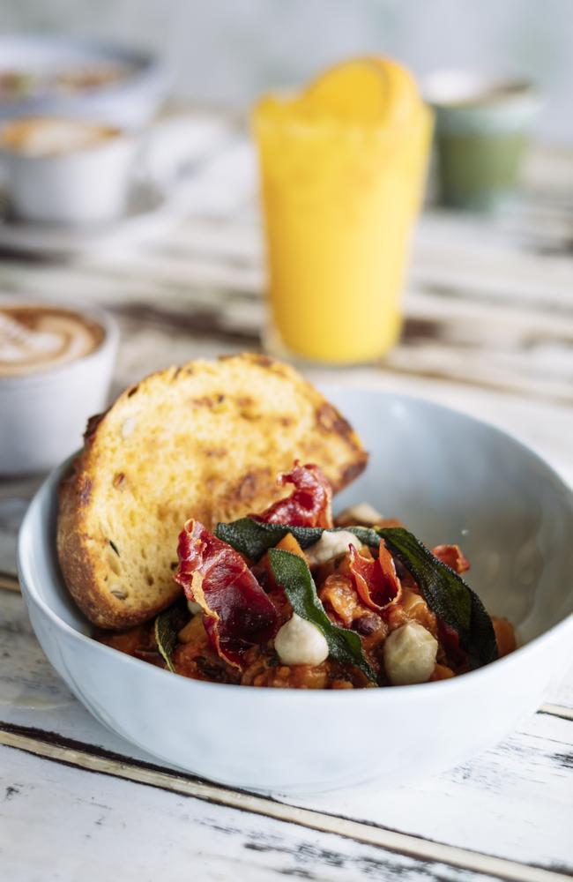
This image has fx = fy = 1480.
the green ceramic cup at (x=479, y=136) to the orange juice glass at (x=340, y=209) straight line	25.8 cm
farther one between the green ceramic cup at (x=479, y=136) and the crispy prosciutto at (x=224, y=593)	the green ceramic cup
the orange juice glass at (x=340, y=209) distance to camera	76.8 cm
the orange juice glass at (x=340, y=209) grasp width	7.9 cm
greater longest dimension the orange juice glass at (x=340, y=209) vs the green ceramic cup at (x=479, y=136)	the orange juice glass
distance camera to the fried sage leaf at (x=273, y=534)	53.0 cm
